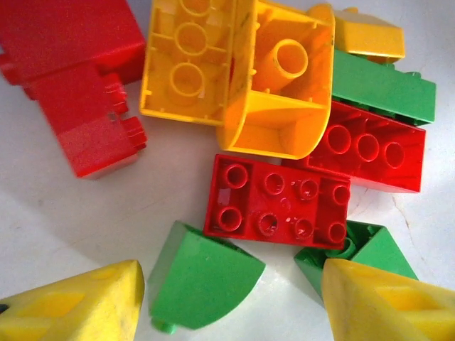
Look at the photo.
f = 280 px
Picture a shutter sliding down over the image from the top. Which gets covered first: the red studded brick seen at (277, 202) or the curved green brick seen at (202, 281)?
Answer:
the red studded brick
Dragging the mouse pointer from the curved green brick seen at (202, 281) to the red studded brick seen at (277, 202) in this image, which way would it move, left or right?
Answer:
right
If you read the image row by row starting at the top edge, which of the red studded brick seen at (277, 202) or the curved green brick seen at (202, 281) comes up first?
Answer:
the red studded brick
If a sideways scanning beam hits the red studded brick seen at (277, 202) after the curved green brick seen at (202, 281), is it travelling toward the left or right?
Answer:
right
